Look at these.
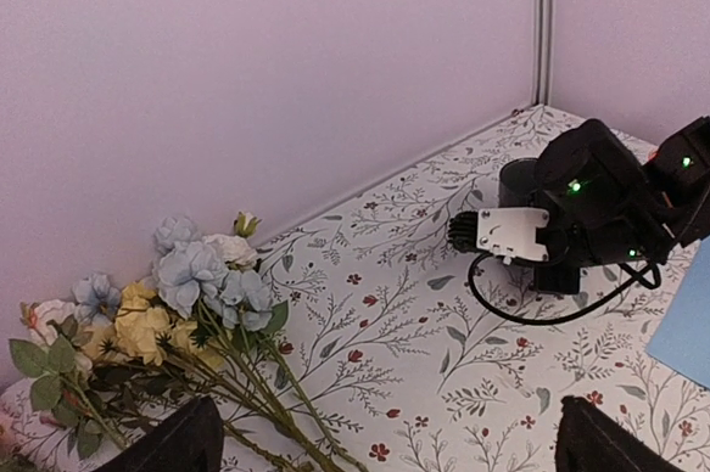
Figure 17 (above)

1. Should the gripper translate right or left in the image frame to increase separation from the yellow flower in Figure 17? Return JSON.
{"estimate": "right"}
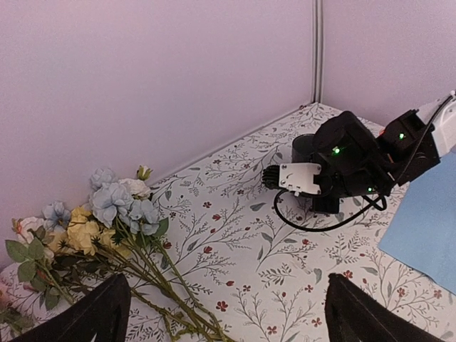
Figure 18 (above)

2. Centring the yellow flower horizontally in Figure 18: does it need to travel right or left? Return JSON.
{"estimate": "right"}
